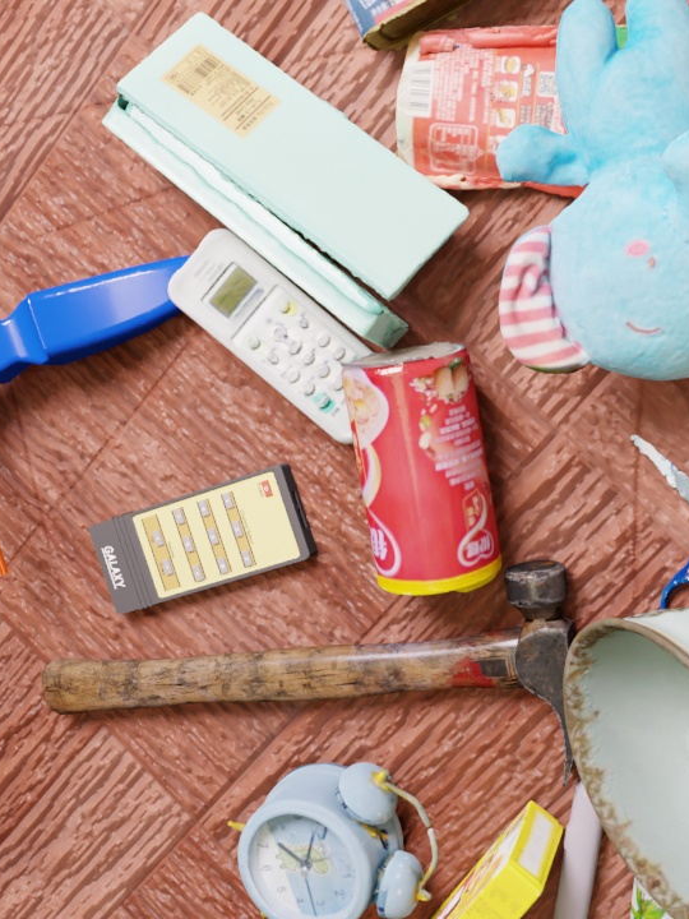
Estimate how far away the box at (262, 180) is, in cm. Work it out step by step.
Edges: (137, 64), (414, 275)
Physical span ≈ 18.3 cm
Span in pixels = √((414 − 137)² + (275 − 64)²) = 348 px
Focal length ≈ 1170 px
Distance from the camera = focal length × physical span ÷ span in pixels = 1170 × 18.3 ÷ 348 = 61.5 cm
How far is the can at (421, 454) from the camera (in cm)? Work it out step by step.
Edges: (405, 348), (446, 592)
Physical span ≈ 12.9 cm
Span in pixels = √((446 − 405)² + (592 − 348)²) = 247 px
Distance from the camera = focal length × physical span ÷ span in pixels = 1170 × 12.9 ÷ 247 = 61.1 cm
